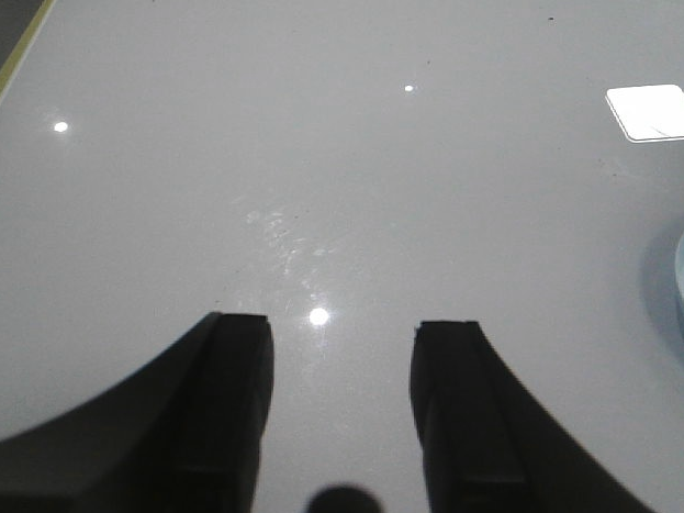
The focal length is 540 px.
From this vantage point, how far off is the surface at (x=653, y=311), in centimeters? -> 38.4
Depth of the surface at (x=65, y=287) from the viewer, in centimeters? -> 42.6
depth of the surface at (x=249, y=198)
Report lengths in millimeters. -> 470
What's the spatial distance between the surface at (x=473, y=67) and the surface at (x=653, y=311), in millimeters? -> 311
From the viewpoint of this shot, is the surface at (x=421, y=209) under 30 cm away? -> No.
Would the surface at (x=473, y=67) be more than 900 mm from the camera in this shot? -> No.
